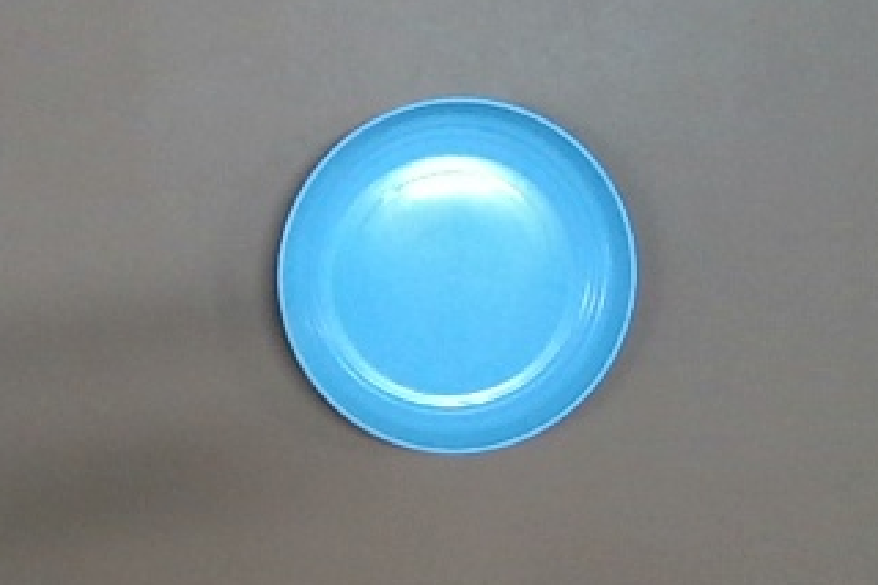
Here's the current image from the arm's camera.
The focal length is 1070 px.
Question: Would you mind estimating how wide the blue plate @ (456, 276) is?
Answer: 0.197 m, roughly.

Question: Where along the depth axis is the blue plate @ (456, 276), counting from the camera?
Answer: The camera is 0.602 m from the blue plate @ (456, 276).

